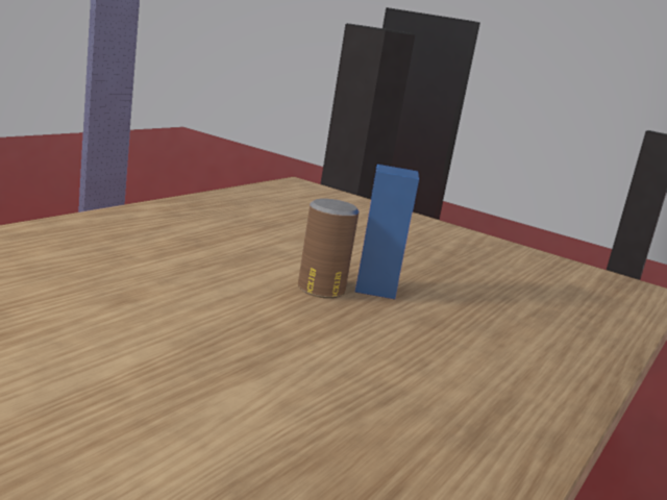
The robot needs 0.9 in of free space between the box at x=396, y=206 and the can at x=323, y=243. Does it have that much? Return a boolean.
False
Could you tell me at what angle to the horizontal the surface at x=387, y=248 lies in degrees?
90 degrees.
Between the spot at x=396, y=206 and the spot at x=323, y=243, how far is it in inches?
4.4 in.
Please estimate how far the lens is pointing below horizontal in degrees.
17 degrees.
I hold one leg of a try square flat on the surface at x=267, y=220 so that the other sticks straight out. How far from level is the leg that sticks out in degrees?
90 degrees.
